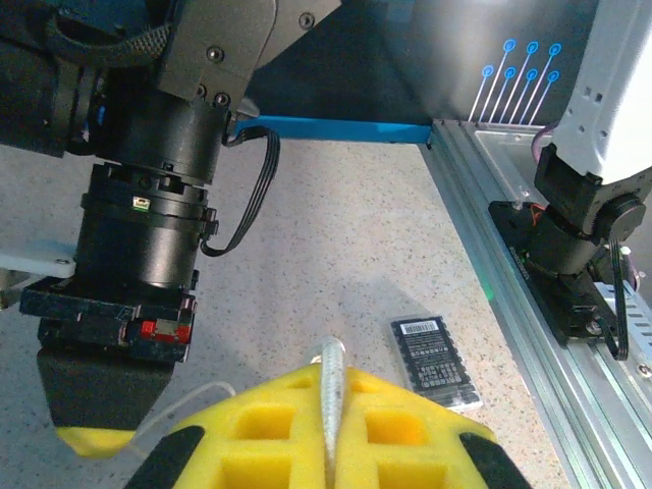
Camera-to-point [454, 199] range (inches)? Roughly is fine.
Answer:
In this image, the depth of point [454, 199] is roughly 20 inches.
What's the distance to point [635, 87] from the camera position (inches)? Roughly is fine.
Answer:
From where the picture was taken, point [635, 87] is about 10 inches away.
please estimate depth for point [406, 228]
(Unit: inches) Roughly is fine.
Answer:
The depth at point [406, 228] is 18 inches.
Find the distance between point [61, 69] and the camera. (Unit: inches) Roughly is fine.
Answer:
The depth at point [61, 69] is 6 inches.
Does point [541, 176] appear closer to the camera than point [59, 199] in this picture? True or false?
Answer:
true
Less than 30 inches between the lens and point [538, 245]? True or false?
Answer:
true
